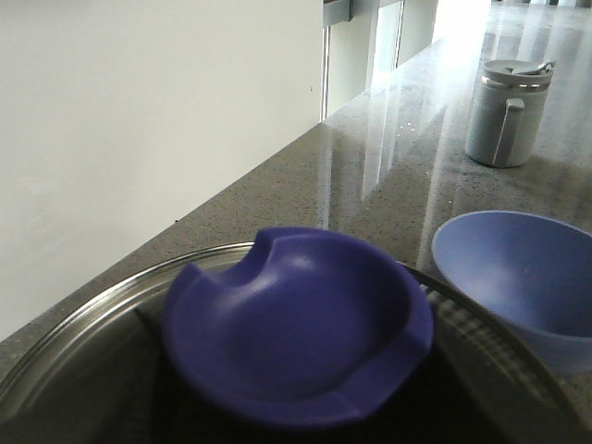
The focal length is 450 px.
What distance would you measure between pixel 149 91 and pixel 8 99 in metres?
0.12

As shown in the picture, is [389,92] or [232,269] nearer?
[232,269]

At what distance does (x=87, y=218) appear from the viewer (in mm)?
386

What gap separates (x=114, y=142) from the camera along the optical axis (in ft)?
1.27

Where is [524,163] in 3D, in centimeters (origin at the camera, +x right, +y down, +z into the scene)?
(30.9, -5.4, 62.1)

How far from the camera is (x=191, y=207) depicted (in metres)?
0.51

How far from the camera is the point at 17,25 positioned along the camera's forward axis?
0.973ft

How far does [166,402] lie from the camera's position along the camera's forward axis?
7.9 cm

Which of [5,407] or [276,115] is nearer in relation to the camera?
[5,407]

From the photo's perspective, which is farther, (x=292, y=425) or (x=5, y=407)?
(x=5, y=407)

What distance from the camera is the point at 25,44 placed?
30.4 cm

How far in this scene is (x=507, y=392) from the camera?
7.2 centimetres

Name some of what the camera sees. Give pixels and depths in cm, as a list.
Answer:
- grey lidded jug (508,111): 56.3 cm
- dark blue dished knob (296,324): 9.7 cm
- lighter blue bowl (518,272): 39.9 cm

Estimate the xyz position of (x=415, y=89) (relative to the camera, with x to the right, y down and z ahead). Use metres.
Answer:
(0.237, -0.227, 0.911)

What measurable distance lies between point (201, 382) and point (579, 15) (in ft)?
6.72

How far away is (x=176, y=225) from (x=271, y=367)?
0.42 m

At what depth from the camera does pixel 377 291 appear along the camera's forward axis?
101mm

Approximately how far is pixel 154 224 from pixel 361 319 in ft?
1.30
